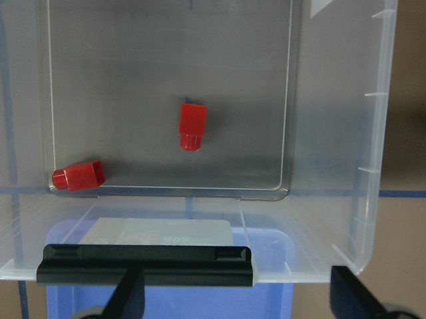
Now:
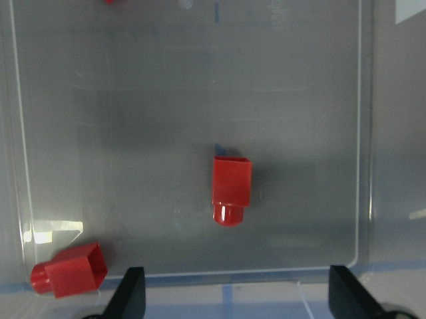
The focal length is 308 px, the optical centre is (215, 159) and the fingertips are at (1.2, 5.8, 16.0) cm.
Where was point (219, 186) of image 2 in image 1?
[183, 122]
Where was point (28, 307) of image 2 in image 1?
[47, 201]
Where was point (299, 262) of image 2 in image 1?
[241, 184]
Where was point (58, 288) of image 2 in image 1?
[72, 184]
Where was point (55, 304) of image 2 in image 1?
[67, 200]
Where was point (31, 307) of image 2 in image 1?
[49, 201]
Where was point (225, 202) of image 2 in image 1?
[187, 133]
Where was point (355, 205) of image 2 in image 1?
[281, 146]
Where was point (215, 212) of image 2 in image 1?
[181, 140]
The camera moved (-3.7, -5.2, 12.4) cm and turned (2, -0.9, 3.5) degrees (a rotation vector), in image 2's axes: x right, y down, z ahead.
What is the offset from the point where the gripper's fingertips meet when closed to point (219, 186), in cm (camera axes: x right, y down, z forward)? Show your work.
Same point in image 1: (183, 122)
Lens distortion: small
Without the rotation = (183, 122) rotated by (-2, 0.9, -3.5) degrees = (186, 135)
Disparity in y = 135 − 186 = -51 px
Pixels from centre = 135 − 159 = -24 px
Depth = (focal length × move down − pixels from centre × move ahead) / disparity = (308 × (-5.2) − (-24) × 12.4) / (-51) = (-1601.6 − (-297.6)) / (-51) = -1304 / (-51) = 25.6 cm
Right of the camera = (x − centre x) × depth / focal length = (219 − 215) × 25.6 / 308 = 0.3 cm
Down from the camera = (y − centre y) × depth / focal length = (186 − 159) × 25.6 / 308 = 2.2 cm
Offset = (right, down, depth) − fingertips = (0.3, 2.2, 25.6) − (1.2, 5.8, 16.0) = (-0.9, -3.6, 9.6) cm
Between the fingers? no
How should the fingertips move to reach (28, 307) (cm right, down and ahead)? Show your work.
Same point in image 1: (47, 201)
Lens distortion: small
Without the rotation = (47, 201) rotated by (-2, 0.9, -3.5) degrees = (55, 222)
Disparity in y = 222 − 307 = -85 px
Pixels from centre = 222 − 159 = 63 px
Depth = (focal length × move down − pixels from centre × move ahead) / disparity = (308 × (-5.2) − 63 × 12.4) / (-85) = (-1601.6 − 781.2) / (-85) = -2382.8 / (-85) = 28.0 cm
Right of the camera ≈ -17.1 cm
Down from the camera ≈ 13.6 cm
Offset = (right, down, depth) − fingertips = (-17.1, 13.6, 28.0) − (1.2, 5.8, 16.0) = (-18.3, 7.8, 12.0) cm
Between the fingers? no
